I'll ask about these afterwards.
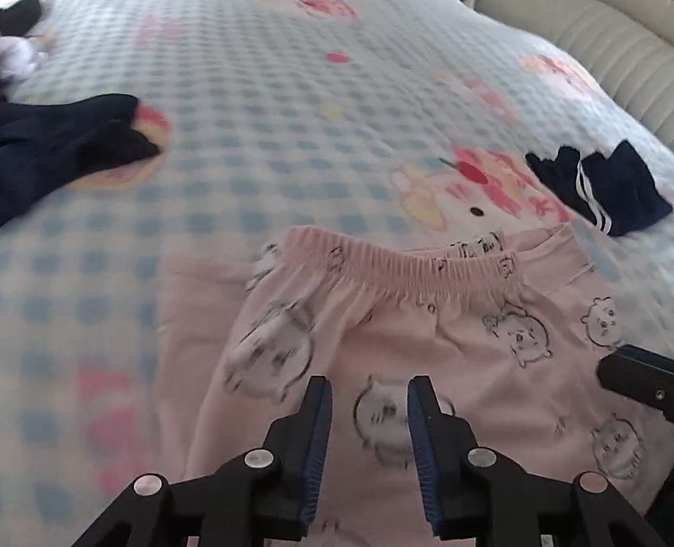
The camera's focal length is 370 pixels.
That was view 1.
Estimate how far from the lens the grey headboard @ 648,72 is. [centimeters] ~56.6 cm
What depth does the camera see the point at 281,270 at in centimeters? ~15.5 cm
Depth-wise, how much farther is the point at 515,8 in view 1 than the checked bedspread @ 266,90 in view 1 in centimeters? ~61.5 cm
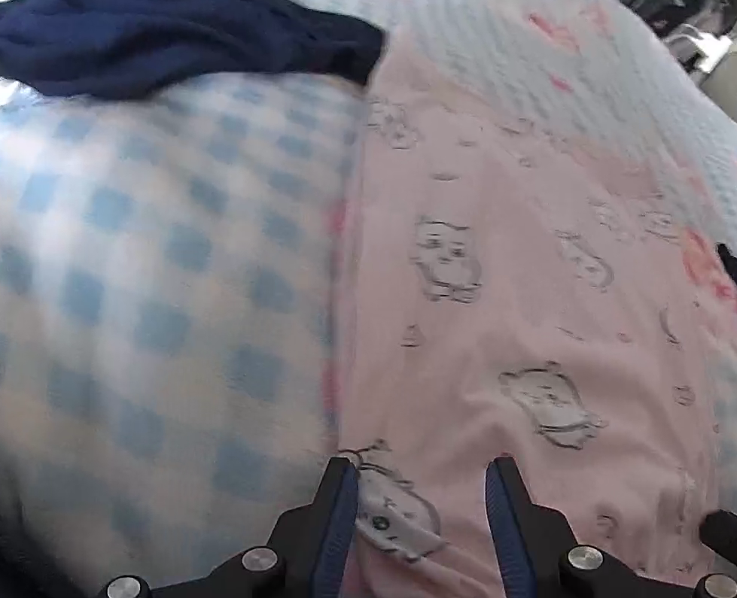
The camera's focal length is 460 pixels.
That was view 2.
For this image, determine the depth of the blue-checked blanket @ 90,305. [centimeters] ~12.0 cm
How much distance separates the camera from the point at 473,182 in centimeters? ~23.4 cm
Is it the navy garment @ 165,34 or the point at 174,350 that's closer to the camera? The point at 174,350
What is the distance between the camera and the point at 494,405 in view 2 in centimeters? ~15.4 cm
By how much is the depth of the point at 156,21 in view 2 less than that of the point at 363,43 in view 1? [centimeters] 31.7 cm
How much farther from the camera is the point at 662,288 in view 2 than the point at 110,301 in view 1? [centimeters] 11.1 cm
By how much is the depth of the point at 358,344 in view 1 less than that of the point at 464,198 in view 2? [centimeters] 7.1 cm
